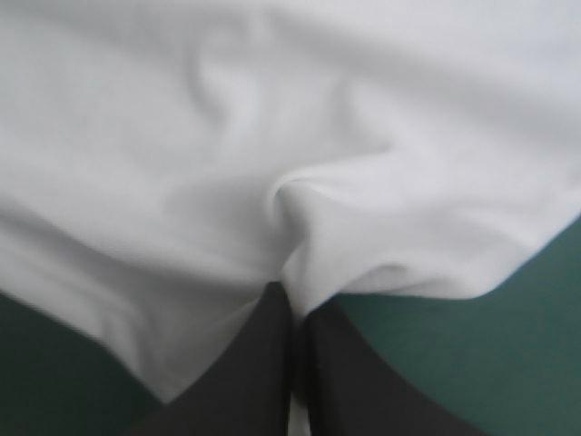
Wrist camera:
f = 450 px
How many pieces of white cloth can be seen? There appears to be one piece of white cloth.
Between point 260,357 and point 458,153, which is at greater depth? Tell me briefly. Point 458,153 is more distant.
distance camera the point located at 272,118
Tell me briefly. Looks like 15.3 centimeters.
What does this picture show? A blurry close-up of crumpled white fabric over a dark green surface, with dark gripper fingertips pinching it at the bottom.
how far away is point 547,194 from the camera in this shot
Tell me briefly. About 16.6 centimeters.
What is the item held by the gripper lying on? It is lying on a dark green surface.
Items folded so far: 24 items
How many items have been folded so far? 24 items
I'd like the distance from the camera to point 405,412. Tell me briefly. Its depth is about 6.4 centimeters.
